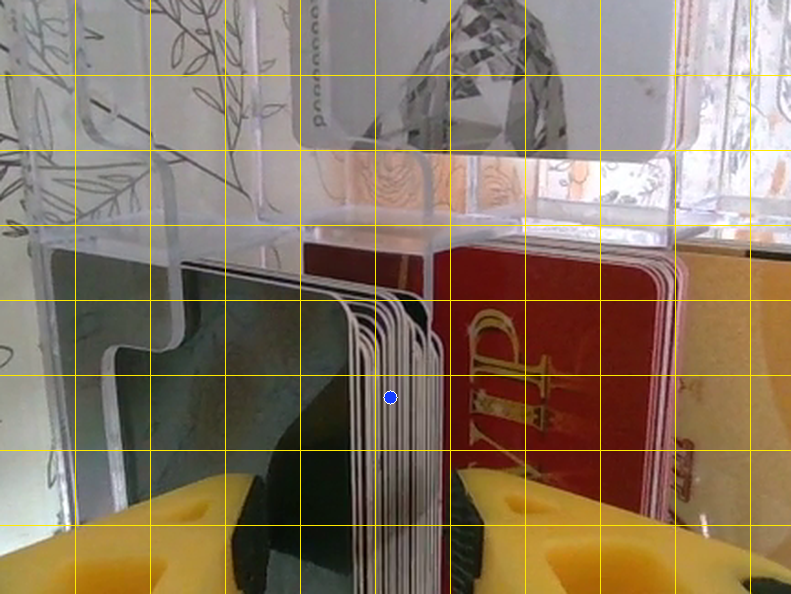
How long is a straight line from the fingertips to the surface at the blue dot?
0.7 in.

